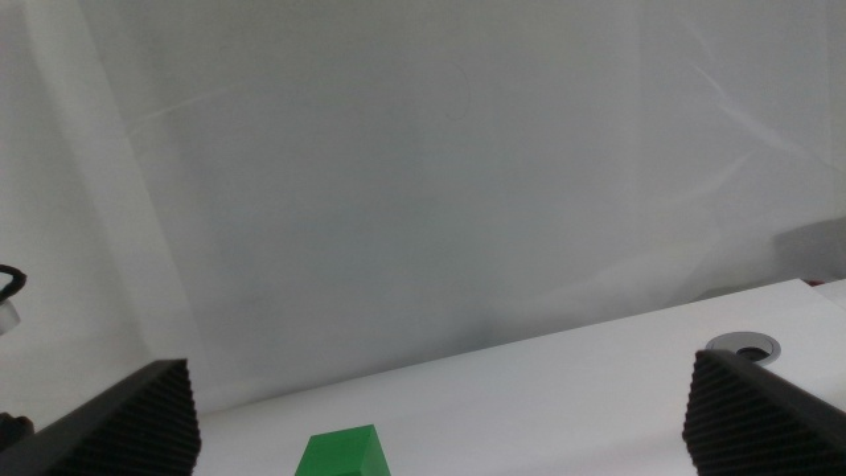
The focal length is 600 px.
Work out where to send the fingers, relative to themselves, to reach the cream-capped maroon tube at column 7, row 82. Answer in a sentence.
I'd need a view that shows the cream-capped maroon tube, and this one doesn't.
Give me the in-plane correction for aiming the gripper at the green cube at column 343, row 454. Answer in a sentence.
To face the green cube at column 343, row 454 head-on, the hand should translate 6.0cm to the left and 20.9cm down.
